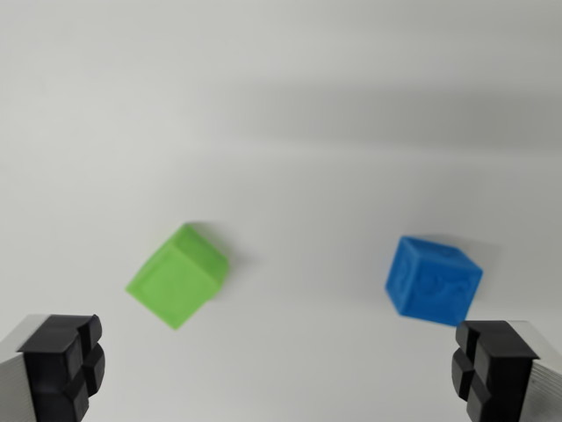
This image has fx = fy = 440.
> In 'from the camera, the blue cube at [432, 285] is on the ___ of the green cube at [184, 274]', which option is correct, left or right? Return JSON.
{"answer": "right"}
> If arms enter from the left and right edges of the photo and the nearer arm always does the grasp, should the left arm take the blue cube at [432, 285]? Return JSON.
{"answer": "no"}
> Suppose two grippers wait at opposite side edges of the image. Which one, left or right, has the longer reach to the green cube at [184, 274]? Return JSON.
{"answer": "right"}
